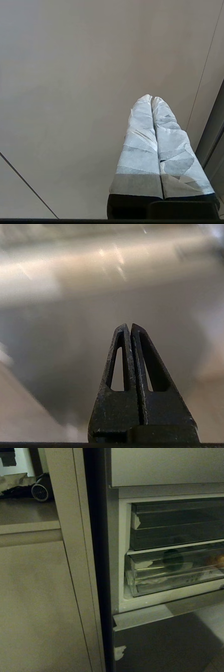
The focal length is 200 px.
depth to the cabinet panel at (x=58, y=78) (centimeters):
33.2
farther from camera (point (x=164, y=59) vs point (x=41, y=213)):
point (x=41, y=213)
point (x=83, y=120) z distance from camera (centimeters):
41.3
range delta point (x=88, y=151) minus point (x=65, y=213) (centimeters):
-22.9
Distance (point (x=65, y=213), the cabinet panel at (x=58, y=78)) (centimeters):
56.9
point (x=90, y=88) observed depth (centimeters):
36.1
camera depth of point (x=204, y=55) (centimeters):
39.0
